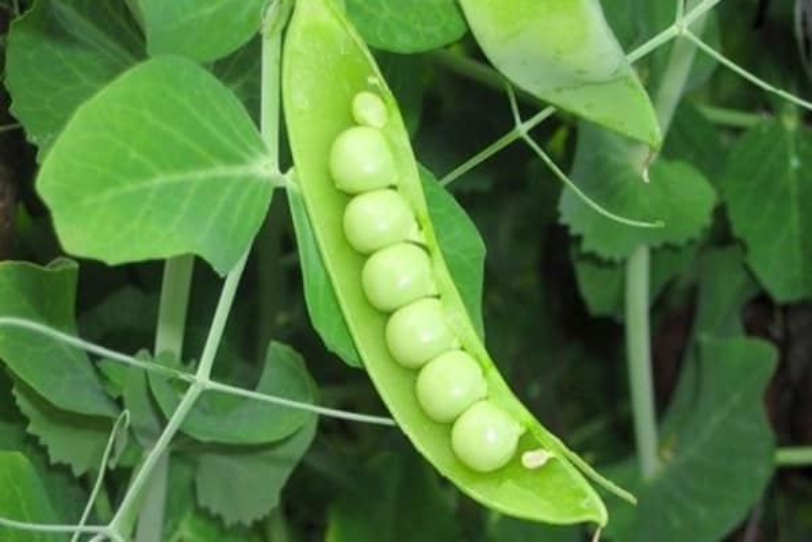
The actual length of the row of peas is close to 6 centimeters.
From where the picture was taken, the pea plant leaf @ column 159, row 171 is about 33 centimeters away.
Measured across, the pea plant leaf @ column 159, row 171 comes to 3 centimeters.
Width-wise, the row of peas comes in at 1 centimeter.
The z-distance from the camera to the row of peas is 34 centimeters.
